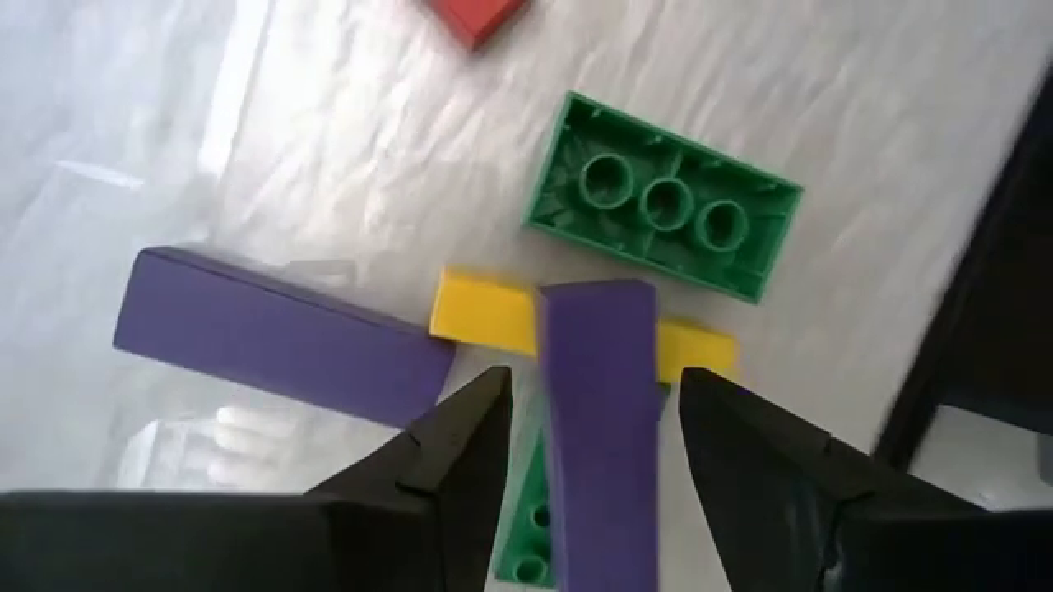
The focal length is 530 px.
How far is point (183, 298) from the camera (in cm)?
11.8
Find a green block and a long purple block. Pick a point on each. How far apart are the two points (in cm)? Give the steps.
Green block: at (645, 196), depth ~ 12.5 cm
Long purple block: at (214, 319), depth ~ 12.0 cm
Offset in the image plane ~ 10.2 cm
Depth offset = 12.5 - 12.0 = 0.5 cm
Total distance = sqrt(offset in the image plane**2 + depth offset**2) = sqrt(10.2**2 + 0.5**2) = 10.2 cm
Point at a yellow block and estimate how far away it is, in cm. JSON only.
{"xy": [484, 305], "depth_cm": 12.8}
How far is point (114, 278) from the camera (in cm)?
13.2
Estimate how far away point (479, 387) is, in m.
0.10
